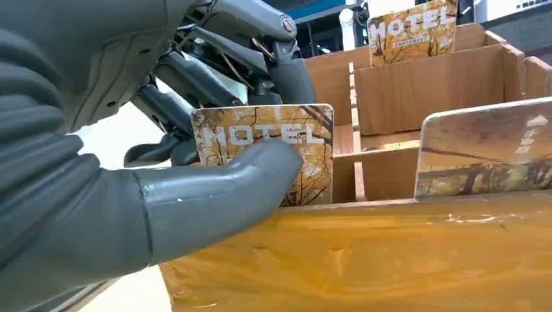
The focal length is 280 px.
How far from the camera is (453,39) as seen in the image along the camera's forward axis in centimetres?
14.5

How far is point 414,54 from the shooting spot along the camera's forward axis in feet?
0.501
